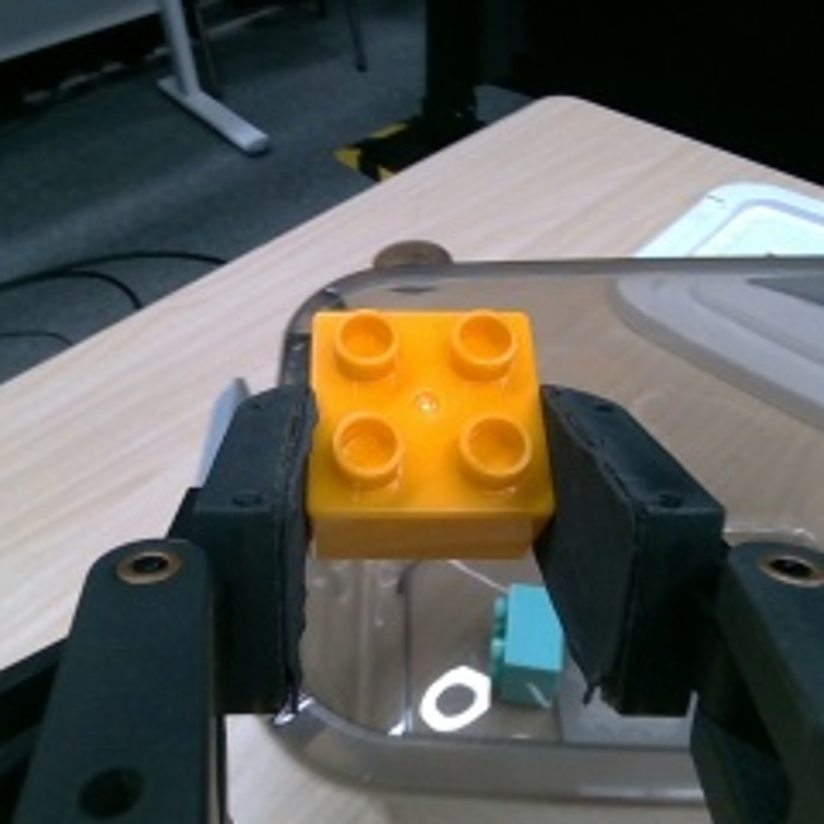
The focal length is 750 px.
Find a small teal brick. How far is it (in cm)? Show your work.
Location: (527, 640)
Edge pixels: (527, 585), (527, 705)
Span in the image = 705 − 585 = 120 px
Actual span ≈ 4.4 cm
Depth = focal length × actual span ÷ span in the image = 750 × 4.4 ÷ 120 = 27.5 cm
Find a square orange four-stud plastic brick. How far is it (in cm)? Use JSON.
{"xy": [424, 410], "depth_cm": 10.6}
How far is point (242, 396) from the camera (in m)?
0.238
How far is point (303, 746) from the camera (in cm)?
15.1
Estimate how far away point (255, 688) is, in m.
0.075
